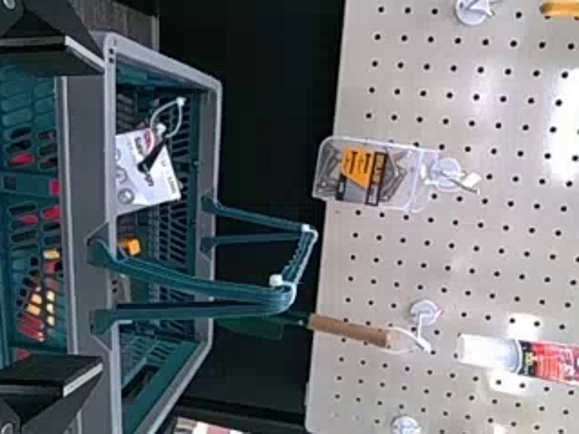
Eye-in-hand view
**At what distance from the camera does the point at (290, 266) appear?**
Maybe 28.5 cm.

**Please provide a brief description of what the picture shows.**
The picture shows a teal basket with a grey rim beside a light-coloured board on which several items hang from hooks, including a clear package and a tool with a brown handle.

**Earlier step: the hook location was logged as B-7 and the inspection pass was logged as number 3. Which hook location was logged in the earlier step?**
B-7

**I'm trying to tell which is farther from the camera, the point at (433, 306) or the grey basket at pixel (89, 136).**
Farther: the point at (433, 306)

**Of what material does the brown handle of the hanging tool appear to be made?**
Wood

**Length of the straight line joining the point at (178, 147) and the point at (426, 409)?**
Close to 46.6 cm.

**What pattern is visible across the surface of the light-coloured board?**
The board has a regular grid of small dark holes.

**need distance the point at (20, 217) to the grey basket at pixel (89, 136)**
Straight line: 8.5 cm.

